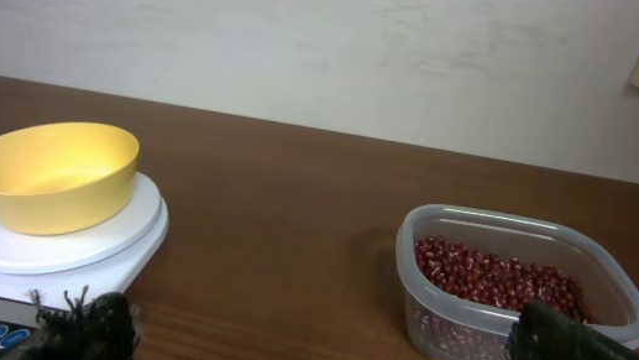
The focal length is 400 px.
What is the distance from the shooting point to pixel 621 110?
21.61 inches

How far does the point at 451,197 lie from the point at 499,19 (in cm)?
24.8

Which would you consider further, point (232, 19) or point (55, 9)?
point (55, 9)

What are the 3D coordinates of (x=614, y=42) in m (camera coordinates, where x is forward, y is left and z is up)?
(0.510, -0.389, 0.180)

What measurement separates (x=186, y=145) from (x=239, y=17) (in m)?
0.200

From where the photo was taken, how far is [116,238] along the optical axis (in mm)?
314

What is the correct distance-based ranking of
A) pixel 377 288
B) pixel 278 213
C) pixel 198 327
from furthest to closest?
pixel 278 213
pixel 377 288
pixel 198 327

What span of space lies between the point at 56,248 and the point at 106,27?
17.56 inches

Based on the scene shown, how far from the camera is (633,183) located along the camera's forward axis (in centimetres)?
59.0

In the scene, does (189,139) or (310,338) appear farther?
(189,139)

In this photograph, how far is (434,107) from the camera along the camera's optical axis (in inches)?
23.25

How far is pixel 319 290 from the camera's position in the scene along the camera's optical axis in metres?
0.341

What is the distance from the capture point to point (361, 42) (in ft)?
1.848

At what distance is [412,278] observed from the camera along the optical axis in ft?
0.856

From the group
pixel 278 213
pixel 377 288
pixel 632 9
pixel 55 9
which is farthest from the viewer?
pixel 55 9

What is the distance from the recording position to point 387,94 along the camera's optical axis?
0.593 meters

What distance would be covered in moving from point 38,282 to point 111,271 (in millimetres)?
46

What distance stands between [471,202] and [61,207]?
0.425 meters

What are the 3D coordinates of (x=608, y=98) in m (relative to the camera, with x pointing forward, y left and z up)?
(0.544, -0.404, 0.114)

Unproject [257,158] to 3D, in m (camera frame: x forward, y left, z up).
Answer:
(0.530, 0.081, 0.028)

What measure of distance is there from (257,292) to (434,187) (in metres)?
0.282

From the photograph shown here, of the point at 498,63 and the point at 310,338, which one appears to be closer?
the point at 310,338

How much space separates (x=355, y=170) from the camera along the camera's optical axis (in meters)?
0.531
